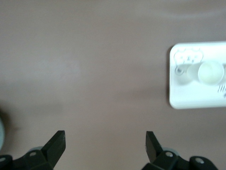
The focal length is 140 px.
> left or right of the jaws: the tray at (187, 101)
right
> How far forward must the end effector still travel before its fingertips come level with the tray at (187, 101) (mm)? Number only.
324
